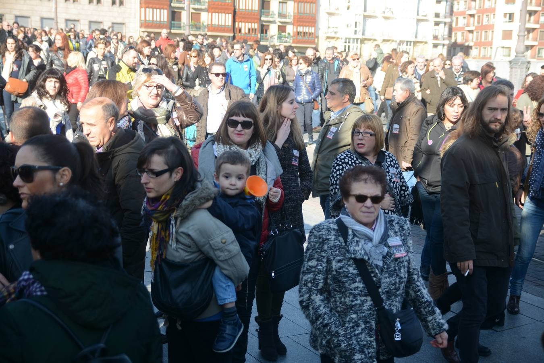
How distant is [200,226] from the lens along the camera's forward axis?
3.00 meters

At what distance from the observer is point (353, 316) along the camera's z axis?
302cm

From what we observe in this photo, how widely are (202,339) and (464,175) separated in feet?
6.93

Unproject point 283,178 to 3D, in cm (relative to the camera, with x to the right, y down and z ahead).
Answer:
(9, -3, 469)

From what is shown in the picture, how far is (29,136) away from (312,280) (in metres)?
2.38

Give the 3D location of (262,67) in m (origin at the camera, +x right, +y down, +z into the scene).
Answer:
(-0.29, -3.32, 16.78)

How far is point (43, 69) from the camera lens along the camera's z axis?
1201 centimetres

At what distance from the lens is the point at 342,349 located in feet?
9.79

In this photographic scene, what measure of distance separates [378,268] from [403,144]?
4.68 metres

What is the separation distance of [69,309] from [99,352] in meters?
0.18

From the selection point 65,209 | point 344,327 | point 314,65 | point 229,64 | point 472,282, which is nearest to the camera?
point 65,209

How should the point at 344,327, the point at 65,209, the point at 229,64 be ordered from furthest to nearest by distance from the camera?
the point at 229,64, the point at 344,327, the point at 65,209

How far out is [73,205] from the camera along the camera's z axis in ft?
6.73

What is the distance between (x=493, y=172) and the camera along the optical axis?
4039mm

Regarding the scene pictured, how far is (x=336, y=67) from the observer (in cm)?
1702

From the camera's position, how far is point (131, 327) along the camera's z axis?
6.68 feet

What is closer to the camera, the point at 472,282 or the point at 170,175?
the point at 170,175

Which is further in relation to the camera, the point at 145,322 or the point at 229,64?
the point at 229,64

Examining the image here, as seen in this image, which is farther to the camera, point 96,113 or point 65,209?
point 96,113

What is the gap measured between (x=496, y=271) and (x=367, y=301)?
1503 millimetres

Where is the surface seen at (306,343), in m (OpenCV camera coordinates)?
(0.29, 1.35, 4.77)

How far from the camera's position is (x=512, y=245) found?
403 centimetres

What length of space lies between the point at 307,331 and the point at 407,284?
6.28ft
